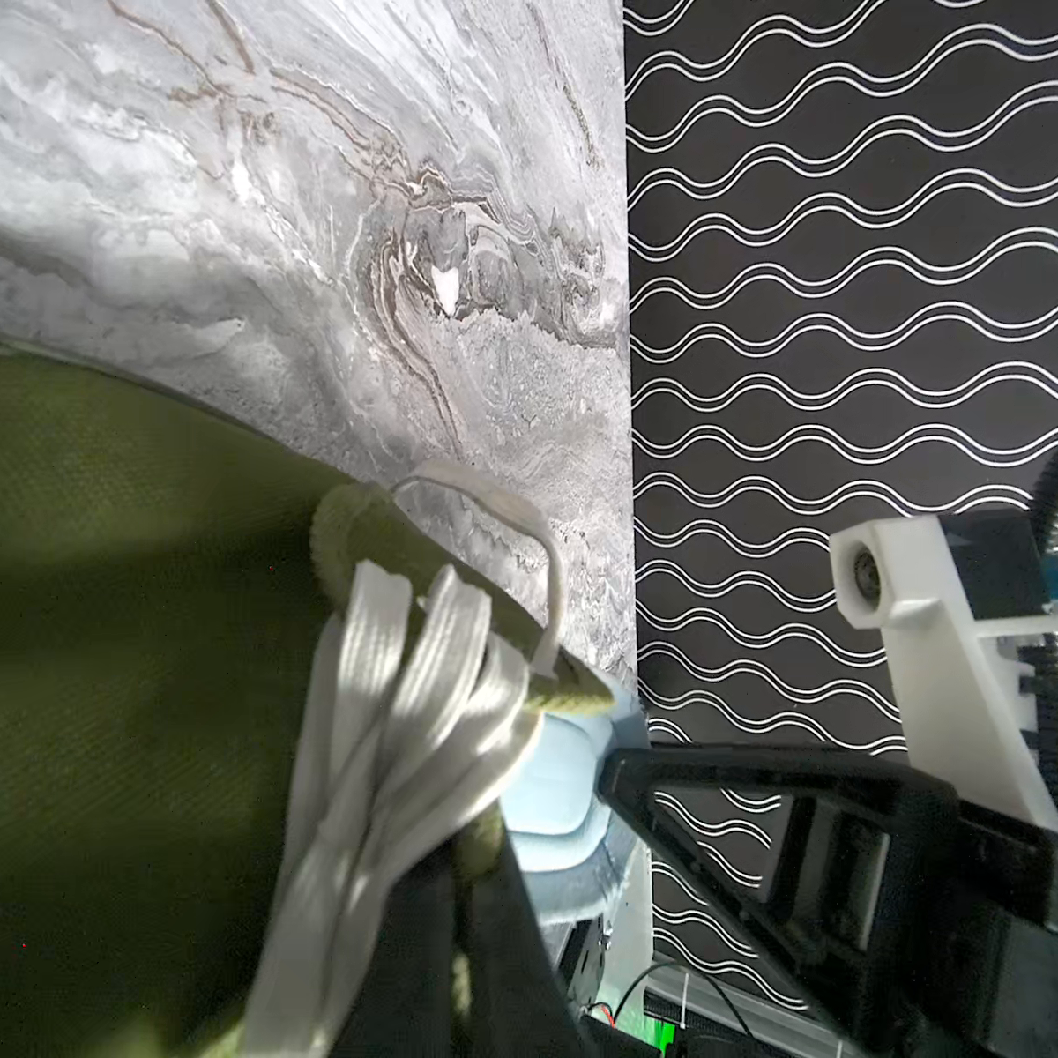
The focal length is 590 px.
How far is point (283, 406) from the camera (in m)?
0.164
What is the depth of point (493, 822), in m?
0.085
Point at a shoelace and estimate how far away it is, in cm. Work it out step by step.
Position in the image: (416, 740)
Edges: (297, 747), (498, 795)
Size in the image = sqrt((498 - 297)^2 + (795 - 747)^2) = 207 px
Real size: about 2.8 cm
Distance from the camera = focal length * real size / size in the image = 590 * 2.8 / 207 = 8.0 cm
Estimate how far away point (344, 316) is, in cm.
18.3
